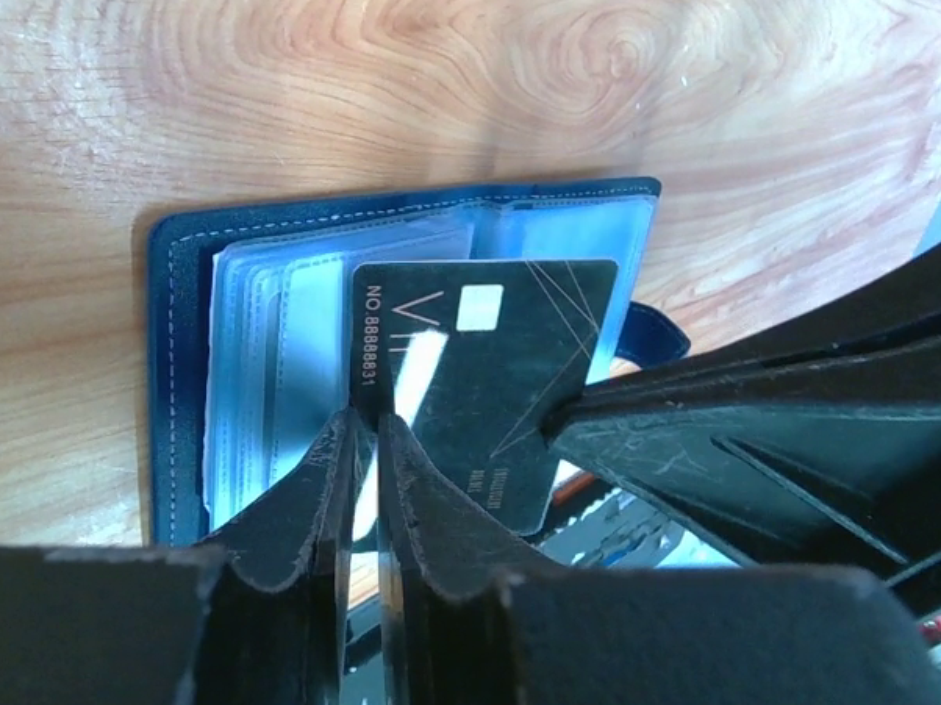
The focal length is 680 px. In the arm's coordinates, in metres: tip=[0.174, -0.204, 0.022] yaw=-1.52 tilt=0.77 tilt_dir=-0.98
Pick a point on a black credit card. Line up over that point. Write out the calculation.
Black credit card: at (472, 329)
Spot straight below the gripper: (318, 392)
Error right in the picture ≈ 0.021 m
Error up in the picture ≈ 0.022 m
Picture right, in the arm's axes = (cos(yaw), sin(yaw)) = (cos(-1.52), sin(-1.52)) = (0.051, -0.999)
Picture up, in the arm's axes = (-sin(yaw), cos(yaw)) = (0.999, 0.051)
Move = error right × picture right + error up × picture up = 0.021 × (0.051, -0.999) + 0.022 × (0.999, 0.051) = (0.023, -0.020) m
Target = tip + move = (0.174, -0.204) + (0.023, -0.020) = (0.197, -0.224) m
Length of the move = √(0.023² + (-0.020)²) = 0.030 m
Lined up before the move (within 0.02 m)? 0.030 ≥ 0.02, so no
